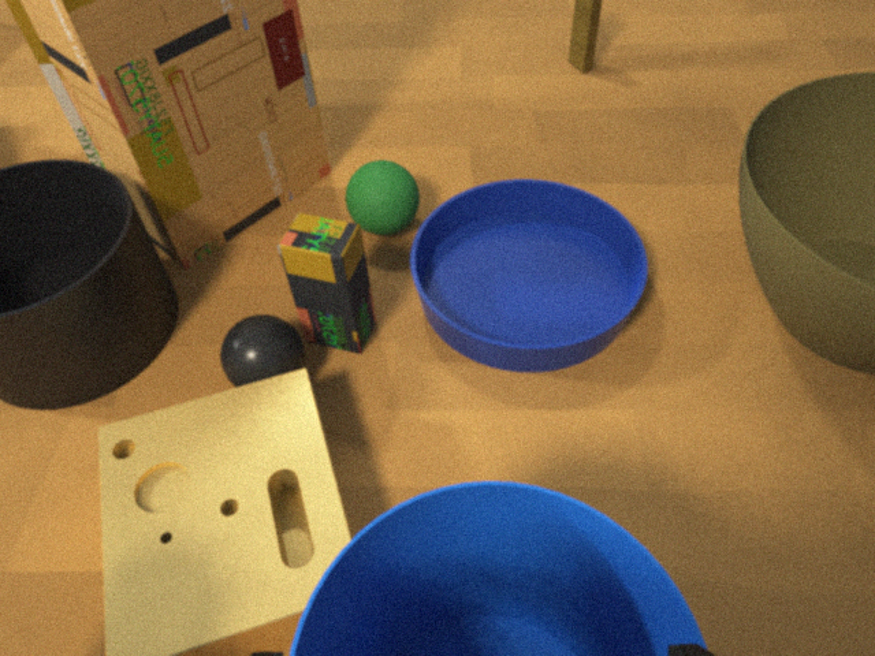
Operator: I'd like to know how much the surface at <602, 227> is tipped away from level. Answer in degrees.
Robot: 82
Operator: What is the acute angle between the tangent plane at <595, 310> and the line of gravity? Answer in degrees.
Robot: 90
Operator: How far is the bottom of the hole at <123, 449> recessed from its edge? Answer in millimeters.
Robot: 8
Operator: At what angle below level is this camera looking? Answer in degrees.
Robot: 51
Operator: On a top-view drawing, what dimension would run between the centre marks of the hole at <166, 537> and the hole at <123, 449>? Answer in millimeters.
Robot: 47
